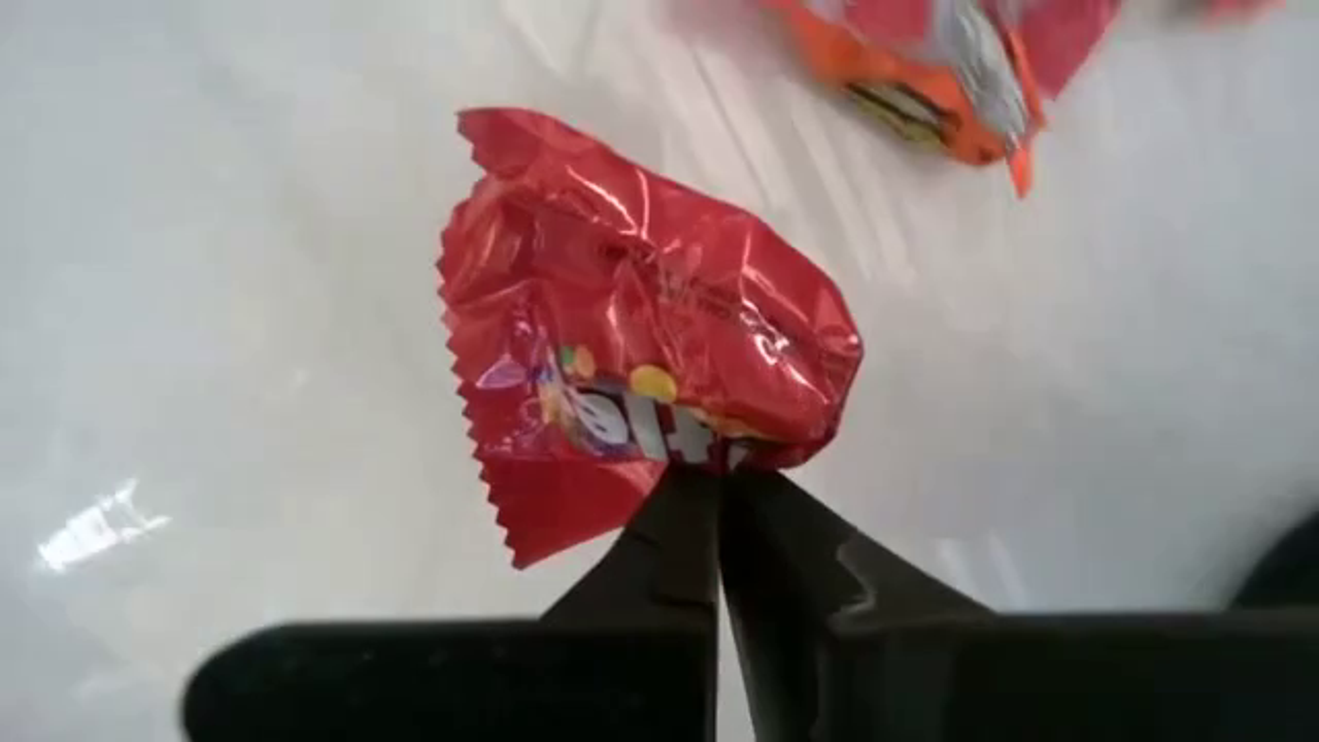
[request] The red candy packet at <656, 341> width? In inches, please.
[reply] approx. 1.9 in
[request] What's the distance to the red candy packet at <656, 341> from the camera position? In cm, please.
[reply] approx. 8.3 cm
